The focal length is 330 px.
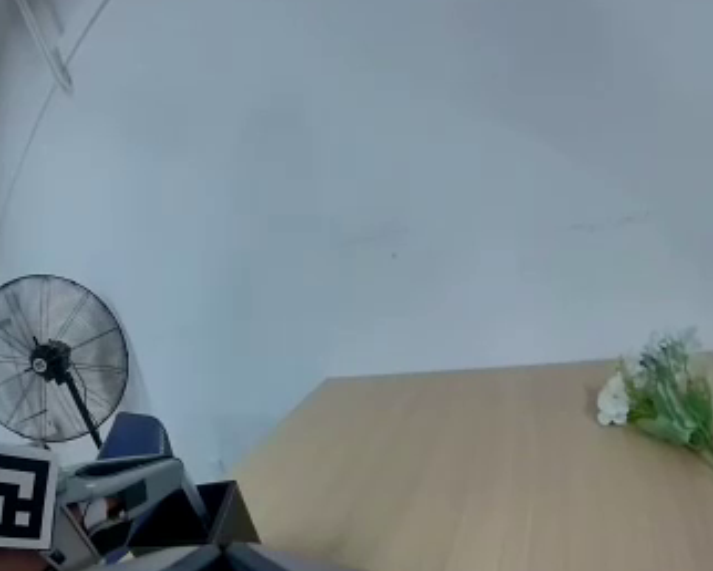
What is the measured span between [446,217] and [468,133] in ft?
0.513

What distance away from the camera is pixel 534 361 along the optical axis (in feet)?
2.192

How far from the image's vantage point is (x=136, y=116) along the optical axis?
2.950 ft

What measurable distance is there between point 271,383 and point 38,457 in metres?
0.832

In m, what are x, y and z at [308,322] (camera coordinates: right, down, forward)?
(-0.115, 0.088, 0.841)

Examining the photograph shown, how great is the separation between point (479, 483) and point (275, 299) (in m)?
0.640

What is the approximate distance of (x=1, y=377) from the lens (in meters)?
0.894

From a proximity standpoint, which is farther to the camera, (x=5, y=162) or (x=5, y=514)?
(x=5, y=162)

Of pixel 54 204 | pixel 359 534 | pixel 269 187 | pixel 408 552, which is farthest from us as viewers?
pixel 54 204

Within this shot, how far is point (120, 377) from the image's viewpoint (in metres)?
1.180

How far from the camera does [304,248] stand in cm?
80.6

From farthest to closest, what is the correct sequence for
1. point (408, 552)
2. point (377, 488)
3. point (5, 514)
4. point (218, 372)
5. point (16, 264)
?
point (16, 264)
point (218, 372)
point (377, 488)
point (408, 552)
point (5, 514)

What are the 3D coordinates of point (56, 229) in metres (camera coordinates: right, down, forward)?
(-1.344, -0.370, 1.196)

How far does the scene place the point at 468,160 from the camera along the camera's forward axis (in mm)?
654

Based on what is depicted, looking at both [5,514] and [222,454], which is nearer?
[5,514]

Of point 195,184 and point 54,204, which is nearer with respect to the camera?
point 195,184

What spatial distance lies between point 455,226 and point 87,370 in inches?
59.63

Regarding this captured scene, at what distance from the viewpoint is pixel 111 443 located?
0.698 meters

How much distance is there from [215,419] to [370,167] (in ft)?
3.072

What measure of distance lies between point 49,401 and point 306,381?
51.91 inches

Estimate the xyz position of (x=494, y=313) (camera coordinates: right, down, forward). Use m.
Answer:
(0.269, 0.045, 0.686)

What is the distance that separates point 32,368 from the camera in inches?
38.87

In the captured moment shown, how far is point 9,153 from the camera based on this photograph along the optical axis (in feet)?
4.094
